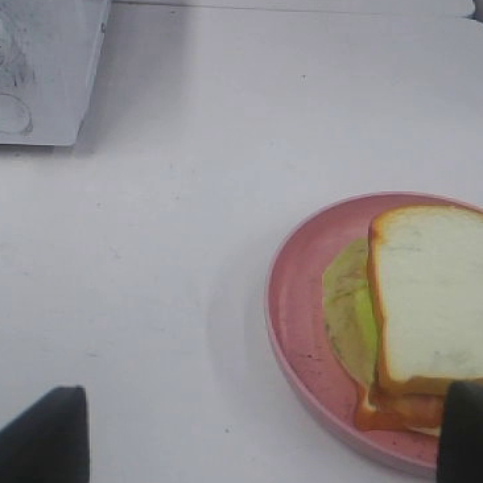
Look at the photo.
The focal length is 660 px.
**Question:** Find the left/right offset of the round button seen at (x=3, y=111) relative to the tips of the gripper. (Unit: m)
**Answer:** Estimate: 0.180 metres to the left.

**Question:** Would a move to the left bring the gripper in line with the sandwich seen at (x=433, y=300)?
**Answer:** No

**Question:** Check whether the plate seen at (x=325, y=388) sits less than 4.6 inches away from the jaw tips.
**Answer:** No

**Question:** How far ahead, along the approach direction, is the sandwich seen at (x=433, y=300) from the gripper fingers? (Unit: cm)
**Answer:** It's 25.1 centimetres.

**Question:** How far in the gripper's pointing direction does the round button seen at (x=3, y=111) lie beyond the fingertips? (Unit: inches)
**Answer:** Close to 15.2 inches.

